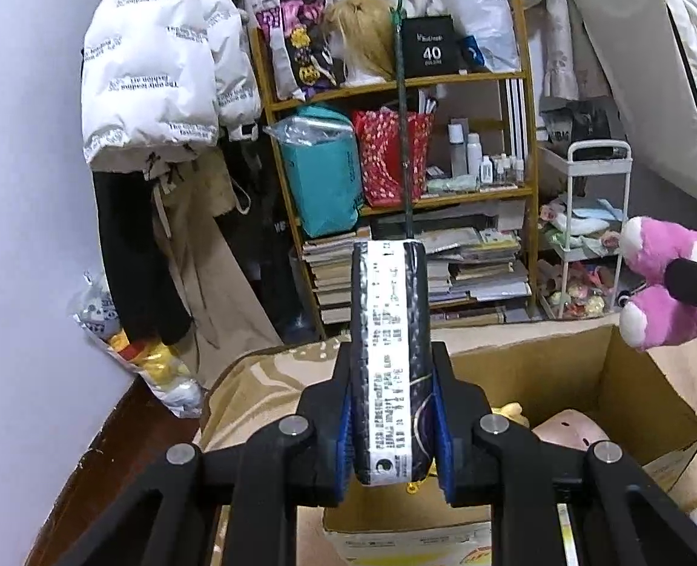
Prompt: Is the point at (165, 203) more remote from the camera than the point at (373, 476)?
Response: yes

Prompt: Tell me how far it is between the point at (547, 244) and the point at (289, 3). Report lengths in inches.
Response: 37.8

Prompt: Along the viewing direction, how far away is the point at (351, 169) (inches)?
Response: 36.2

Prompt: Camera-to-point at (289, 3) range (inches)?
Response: 27.6

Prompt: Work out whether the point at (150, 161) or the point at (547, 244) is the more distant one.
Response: point at (547, 244)

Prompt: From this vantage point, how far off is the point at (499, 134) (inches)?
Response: 42.2

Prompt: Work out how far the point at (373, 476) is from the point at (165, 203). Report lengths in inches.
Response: 35.5

